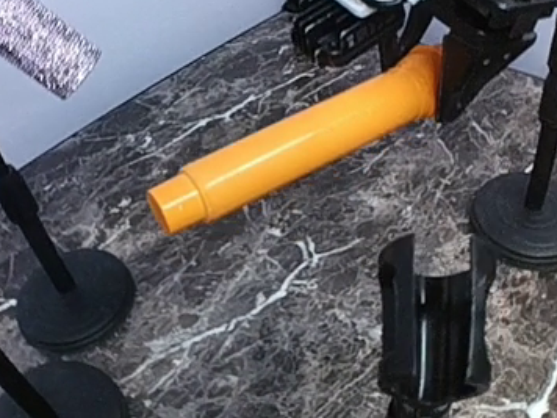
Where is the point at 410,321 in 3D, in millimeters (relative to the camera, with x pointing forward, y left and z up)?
(161, -41, -35)

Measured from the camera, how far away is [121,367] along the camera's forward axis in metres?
0.389

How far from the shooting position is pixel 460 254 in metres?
0.433

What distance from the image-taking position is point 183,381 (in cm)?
37.6

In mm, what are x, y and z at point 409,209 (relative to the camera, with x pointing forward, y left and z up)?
(479, -119, -1)

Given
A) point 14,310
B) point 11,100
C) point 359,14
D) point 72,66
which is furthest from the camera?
point 11,100

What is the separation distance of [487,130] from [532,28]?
298 mm

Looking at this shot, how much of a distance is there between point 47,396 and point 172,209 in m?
0.207

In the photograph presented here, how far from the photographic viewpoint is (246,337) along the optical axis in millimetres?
401

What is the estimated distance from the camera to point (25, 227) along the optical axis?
1.198 feet

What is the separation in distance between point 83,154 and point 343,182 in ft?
1.021

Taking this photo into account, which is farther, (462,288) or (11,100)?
(11,100)

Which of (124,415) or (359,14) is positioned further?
(124,415)

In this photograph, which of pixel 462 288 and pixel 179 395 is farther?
pixel 179 395

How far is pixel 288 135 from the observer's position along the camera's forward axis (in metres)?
0.266

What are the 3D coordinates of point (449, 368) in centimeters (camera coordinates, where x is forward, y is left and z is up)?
(15.7, -5.4, -5.0)

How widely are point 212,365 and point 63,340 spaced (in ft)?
0.398

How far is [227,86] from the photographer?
2.231 ft

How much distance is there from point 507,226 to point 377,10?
0.865ft

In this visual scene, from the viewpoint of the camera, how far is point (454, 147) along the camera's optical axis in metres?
0.535

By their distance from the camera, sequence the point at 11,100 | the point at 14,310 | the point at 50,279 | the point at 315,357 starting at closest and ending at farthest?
the point at 315,357
the point at 50,279
the point at 14,310
the point at 11,100

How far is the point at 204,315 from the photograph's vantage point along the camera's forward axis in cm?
42.0

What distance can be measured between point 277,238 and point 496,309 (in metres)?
0.197
